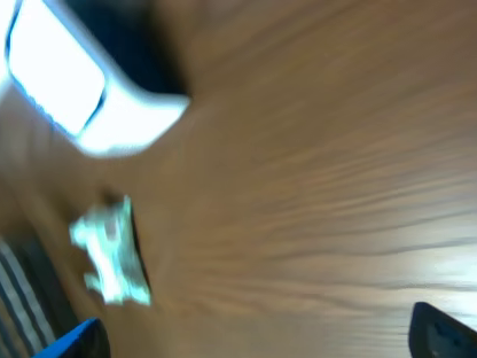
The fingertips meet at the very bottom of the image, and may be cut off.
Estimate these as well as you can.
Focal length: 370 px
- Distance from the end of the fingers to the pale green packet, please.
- 35.6 centimeters.
